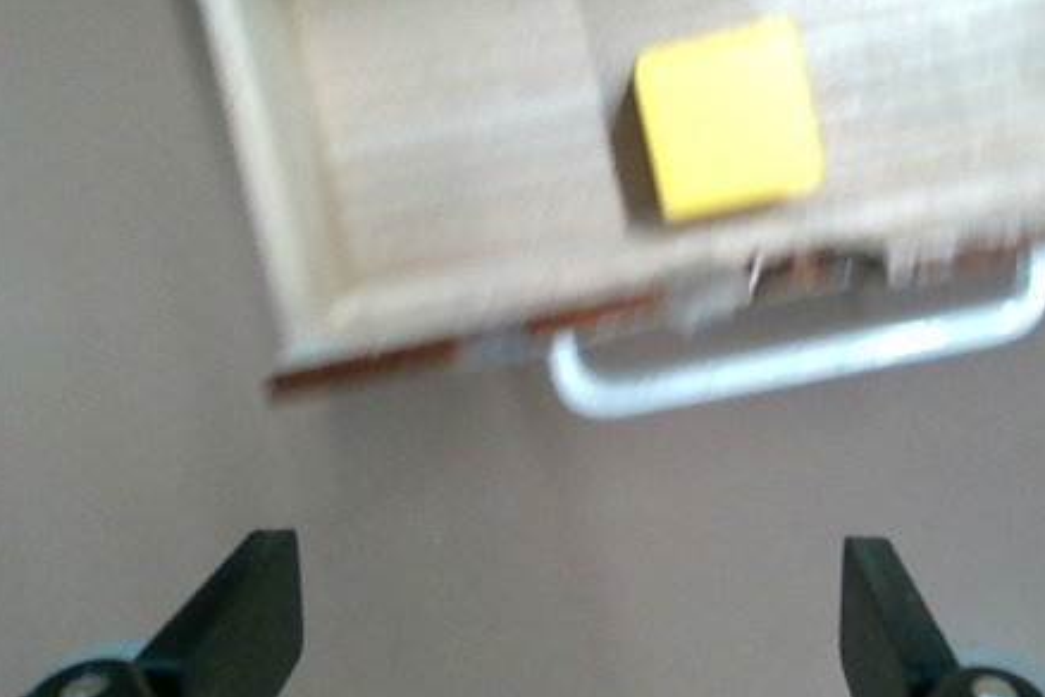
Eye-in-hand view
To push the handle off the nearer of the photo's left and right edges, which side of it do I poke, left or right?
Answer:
left
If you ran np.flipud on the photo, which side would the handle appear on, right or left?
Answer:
right
